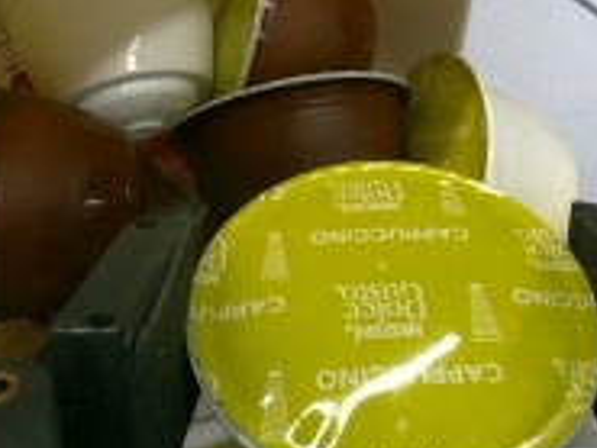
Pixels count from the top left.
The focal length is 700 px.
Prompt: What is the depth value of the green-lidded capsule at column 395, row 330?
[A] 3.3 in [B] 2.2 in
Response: A

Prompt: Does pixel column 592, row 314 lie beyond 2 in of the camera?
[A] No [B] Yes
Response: B

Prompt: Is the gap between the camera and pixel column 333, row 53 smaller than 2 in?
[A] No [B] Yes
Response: A

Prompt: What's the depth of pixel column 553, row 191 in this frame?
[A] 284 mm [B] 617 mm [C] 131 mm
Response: C

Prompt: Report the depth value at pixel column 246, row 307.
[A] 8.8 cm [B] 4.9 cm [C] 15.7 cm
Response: A

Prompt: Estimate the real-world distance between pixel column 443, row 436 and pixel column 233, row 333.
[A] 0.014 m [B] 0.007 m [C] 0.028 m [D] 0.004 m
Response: C

